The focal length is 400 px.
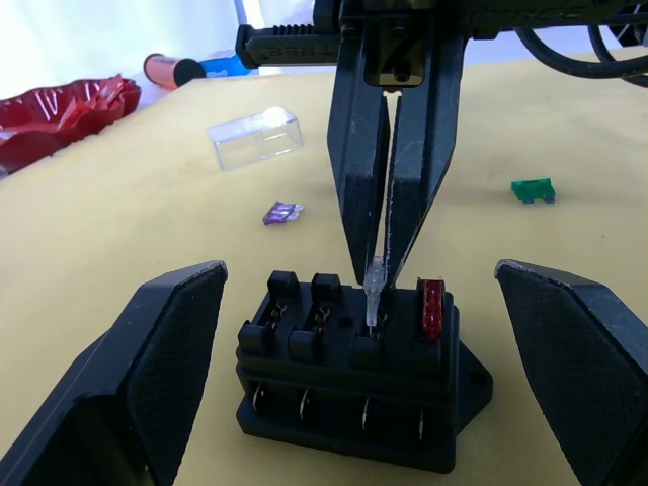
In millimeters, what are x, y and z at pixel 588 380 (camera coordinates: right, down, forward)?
(45, 25, 65)

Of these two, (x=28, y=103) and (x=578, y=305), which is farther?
(x=28, y=103)

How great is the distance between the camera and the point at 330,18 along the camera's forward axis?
0.425 ft

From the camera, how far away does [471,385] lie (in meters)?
0.121

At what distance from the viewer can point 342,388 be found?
0.111 m

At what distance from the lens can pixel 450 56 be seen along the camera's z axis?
0.356 ft

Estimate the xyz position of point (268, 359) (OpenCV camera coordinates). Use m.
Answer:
(-0.015, 0.037, 0.115)

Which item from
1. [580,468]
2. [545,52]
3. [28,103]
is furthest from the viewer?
[28,103]

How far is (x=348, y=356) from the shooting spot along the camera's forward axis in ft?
0.358

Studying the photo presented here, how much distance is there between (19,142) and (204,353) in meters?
0.431

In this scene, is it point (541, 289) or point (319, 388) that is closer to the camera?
point (541, 289)

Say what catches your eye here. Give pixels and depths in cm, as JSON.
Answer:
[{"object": "small black plastic fuse box", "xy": [348, 379], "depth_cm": 10.8}, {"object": "tiny grey blade fuse", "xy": [376, 295], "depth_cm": 11.9}]

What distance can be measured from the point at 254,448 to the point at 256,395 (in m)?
0.017

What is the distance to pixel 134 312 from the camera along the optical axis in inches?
2.69

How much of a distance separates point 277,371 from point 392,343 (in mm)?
35

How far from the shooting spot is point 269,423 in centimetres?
12.1

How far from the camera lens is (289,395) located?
0.392 feet

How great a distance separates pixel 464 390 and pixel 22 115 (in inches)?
25.26
